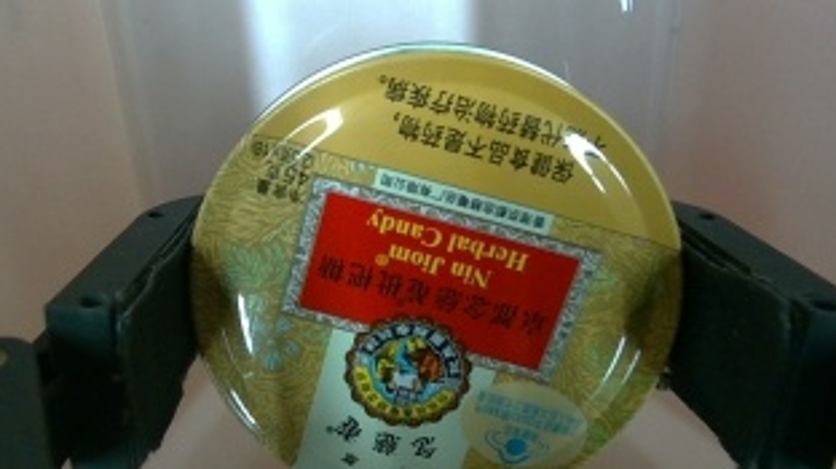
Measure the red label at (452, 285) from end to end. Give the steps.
Real size ~ 3.1 cm
Edge pixels: (315, 248), (558, 314)
Size in pixels = sqrt((558 - 315)**2 + (314 - 248)**2) = 252 px
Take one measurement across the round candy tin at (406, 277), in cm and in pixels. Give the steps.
Real size ~ 6.1 cm
Edge pixels: (194, 277), (679, 277)
Size in pixels = 679 - 194 = 485 px
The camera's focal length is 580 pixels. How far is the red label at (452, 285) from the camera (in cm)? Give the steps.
Distance = focal length * real size / size in pixels = 580 * 3.1 / 252 = 7.1 cm
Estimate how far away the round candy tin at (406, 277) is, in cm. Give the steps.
Distance = focal length * real size / size in pixels = 580 * 6.1 / 485 = 7.3 cm
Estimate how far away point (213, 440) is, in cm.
18.5
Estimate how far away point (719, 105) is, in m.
0.155
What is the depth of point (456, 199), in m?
0.068
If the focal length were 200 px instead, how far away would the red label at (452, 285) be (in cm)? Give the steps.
Distance = focal length * real size / size in pixels = 200 * 3.1 / 252 = 2.5 cm
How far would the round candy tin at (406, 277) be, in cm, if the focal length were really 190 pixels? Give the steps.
Distance = focal length * real size / size in pixels = 190 * 6.1 / 485 = 2.4 cm
